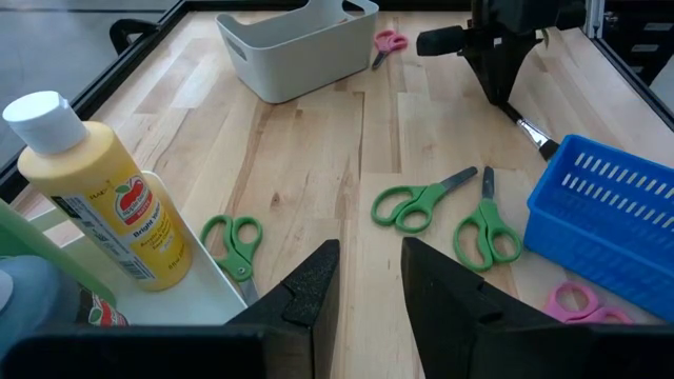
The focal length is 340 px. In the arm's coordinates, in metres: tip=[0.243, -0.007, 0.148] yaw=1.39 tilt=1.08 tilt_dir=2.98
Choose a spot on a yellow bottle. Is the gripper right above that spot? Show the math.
Yellow bottle: at (100, 195)
Going straight down, the gripper lands: below the image
Gap right in the image ≈ -0.149 m
Gap up in the image ≈ 0.067 m
Image right, in the arm's axes = (cos(yaw), sin(yaw)) = (cos(1.39), sin(1.39)) = (0.180, 0.984)
Image up, in the arm's axes = (-sin(yaw), cos(yaw)) = (-0.984, 0.180)
Move = gap right × image right + gap up × image up = -0.149 × (0.180, 0.984) + 0.067 × (-0.984, 0.180) = (-0.093, -0.135) m
Target = tip + move = (0.243, -0.007) + (-0.093, -0.135) = (0.150, -0.142) m
Length of the move = √((-0.093)² + (-0.135)²) = 0.164 m
Lined up (within 0.02 m)? 0.164 ≥ 0.02, so no
